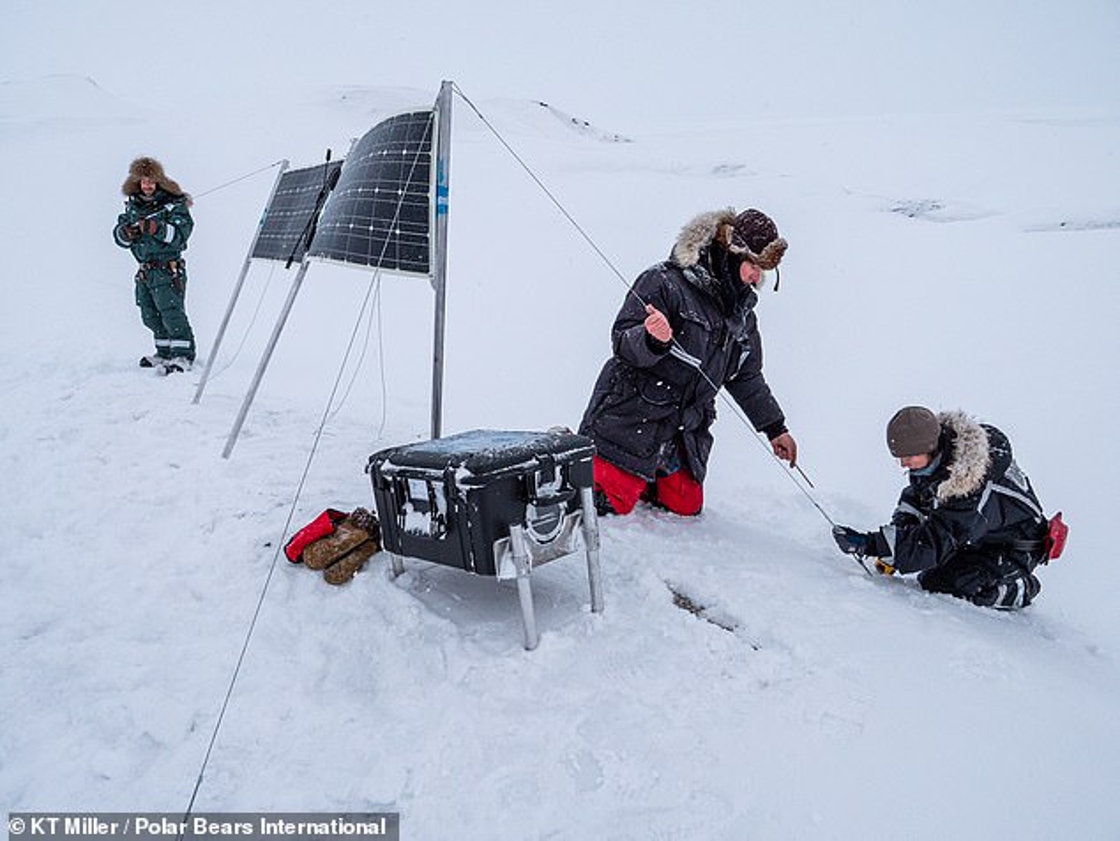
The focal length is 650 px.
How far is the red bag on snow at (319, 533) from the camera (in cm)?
258.4
